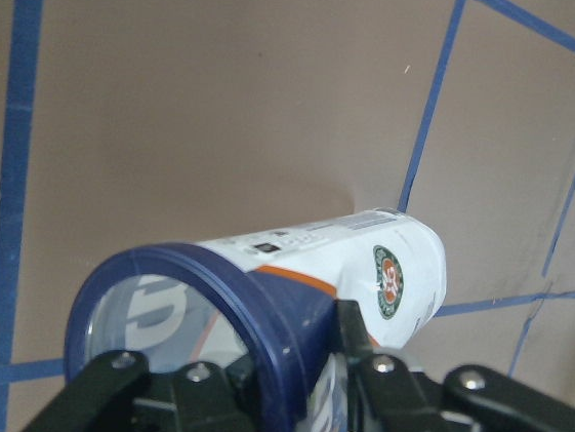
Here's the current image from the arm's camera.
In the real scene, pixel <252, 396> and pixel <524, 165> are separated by 37.9 cm, point to point.
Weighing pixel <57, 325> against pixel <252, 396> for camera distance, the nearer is pixel <252, 396>.
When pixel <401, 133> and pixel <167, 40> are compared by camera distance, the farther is pixel <401, 133>.
